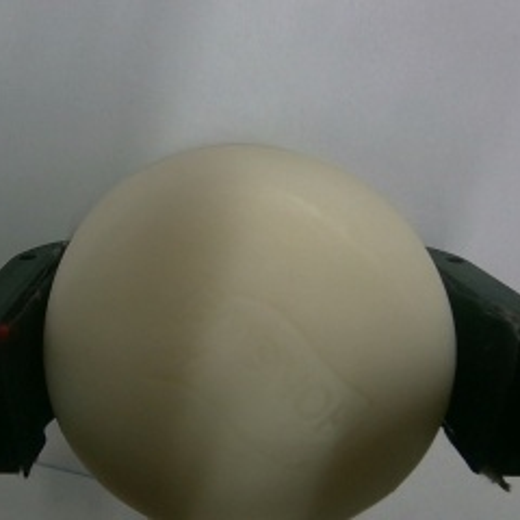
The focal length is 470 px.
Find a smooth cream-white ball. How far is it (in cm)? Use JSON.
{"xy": [250, 341], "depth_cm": 6.7}
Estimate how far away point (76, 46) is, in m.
0.097
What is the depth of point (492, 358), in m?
0.070
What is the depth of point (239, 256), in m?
0.067
